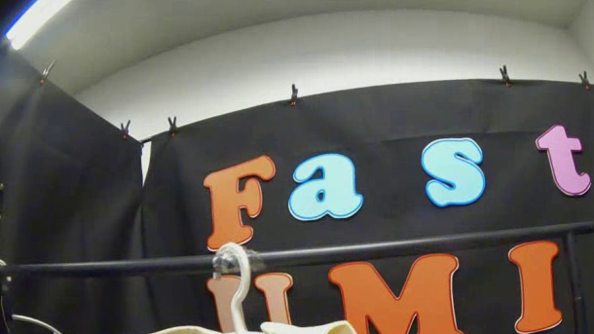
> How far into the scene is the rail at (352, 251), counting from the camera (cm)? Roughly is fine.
Estimated at 29 cm.
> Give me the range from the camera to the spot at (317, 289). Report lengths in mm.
I'd say 853 mm.
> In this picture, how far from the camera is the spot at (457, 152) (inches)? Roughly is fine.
Its depth is about 37 in.
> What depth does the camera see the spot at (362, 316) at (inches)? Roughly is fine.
30 in or so.
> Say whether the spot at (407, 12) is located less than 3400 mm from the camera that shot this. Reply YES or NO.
YES
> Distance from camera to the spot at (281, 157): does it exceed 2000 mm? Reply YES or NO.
NO
